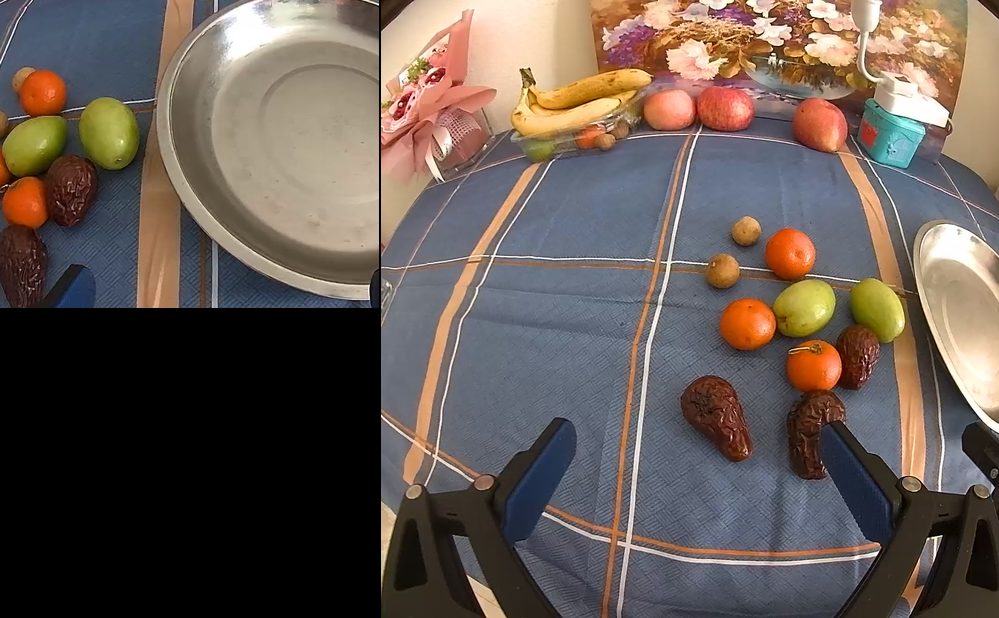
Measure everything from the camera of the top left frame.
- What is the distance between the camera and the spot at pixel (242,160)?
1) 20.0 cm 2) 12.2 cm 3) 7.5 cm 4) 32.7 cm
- 1
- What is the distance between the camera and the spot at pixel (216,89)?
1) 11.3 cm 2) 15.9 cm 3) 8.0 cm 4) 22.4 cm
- 4
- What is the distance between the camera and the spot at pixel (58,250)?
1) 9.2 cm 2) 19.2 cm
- 2
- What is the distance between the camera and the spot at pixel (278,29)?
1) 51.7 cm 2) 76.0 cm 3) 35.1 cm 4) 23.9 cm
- 4
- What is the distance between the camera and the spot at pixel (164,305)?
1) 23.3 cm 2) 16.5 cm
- 2
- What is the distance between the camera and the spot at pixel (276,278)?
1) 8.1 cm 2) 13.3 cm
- 2
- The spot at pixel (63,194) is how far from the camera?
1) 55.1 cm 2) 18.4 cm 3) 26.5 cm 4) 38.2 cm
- 2
